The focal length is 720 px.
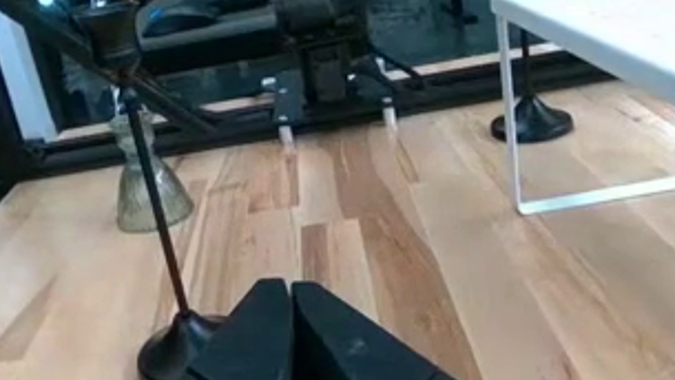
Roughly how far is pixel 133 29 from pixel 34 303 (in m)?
0.263

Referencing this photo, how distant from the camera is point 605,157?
1.951ft

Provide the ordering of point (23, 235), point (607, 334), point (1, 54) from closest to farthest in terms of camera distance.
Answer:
point (607, 334)
point (23, 235)
point (1, 54)

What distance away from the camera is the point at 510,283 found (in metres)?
0.448

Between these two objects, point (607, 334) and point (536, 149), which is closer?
point (607, 334)

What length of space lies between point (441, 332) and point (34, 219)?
427 millimetres

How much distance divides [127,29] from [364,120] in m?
0.446

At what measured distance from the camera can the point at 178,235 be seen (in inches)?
22.69

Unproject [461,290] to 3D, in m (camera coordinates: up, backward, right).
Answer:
(-0.061, -0.450, 0.073)

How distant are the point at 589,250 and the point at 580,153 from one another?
155 mm

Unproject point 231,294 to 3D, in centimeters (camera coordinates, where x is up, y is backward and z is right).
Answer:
(-7.1, -48.0, -7.3)

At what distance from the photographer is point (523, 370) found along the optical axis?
375 millimetres

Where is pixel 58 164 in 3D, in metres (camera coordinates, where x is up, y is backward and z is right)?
(0.028, -0.757, -0.308)

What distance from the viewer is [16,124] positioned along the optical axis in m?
0.744

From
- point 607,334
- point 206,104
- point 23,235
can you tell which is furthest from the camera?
point 206,104

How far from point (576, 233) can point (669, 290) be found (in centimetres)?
8.1

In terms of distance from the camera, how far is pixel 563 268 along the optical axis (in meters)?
0.456

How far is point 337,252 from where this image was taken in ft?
1.680

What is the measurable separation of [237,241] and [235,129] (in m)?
0.235

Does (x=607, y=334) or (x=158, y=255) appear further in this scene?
(x=158, y=255)

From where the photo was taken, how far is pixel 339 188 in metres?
0.618

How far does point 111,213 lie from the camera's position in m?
0.642

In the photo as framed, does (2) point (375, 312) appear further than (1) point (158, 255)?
No
